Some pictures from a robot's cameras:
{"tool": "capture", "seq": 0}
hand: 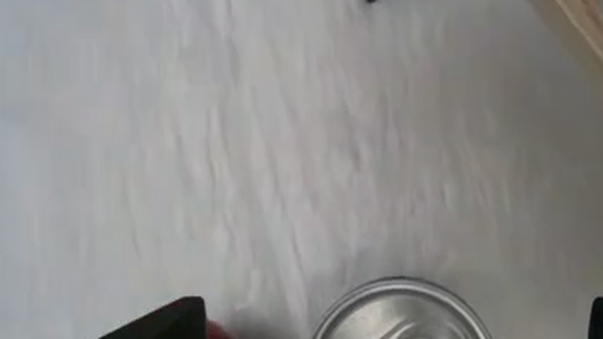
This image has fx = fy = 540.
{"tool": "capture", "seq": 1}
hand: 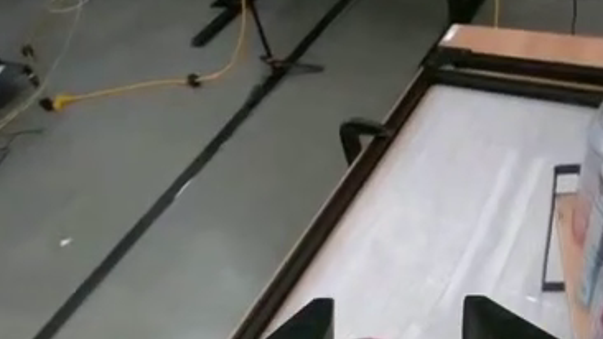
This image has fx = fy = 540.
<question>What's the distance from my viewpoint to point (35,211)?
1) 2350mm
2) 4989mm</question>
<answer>1)</answer>
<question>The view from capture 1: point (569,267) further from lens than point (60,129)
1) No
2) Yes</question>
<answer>1)</answer>
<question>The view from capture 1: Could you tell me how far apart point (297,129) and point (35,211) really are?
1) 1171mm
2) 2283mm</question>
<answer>1)</answer>
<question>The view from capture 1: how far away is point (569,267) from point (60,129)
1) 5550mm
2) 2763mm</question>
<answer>2)</answer>
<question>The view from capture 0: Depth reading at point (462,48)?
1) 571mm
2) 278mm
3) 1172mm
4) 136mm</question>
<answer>2)</answer>
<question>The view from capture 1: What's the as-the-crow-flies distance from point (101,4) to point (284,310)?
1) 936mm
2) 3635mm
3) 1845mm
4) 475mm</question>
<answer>2)</answer>
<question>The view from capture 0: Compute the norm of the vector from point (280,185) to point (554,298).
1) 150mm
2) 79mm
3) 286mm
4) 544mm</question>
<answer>1)</answer>
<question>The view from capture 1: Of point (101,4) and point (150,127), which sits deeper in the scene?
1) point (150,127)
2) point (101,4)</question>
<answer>2)</answer>
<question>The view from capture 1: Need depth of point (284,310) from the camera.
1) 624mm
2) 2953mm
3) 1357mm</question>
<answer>1)</answer>
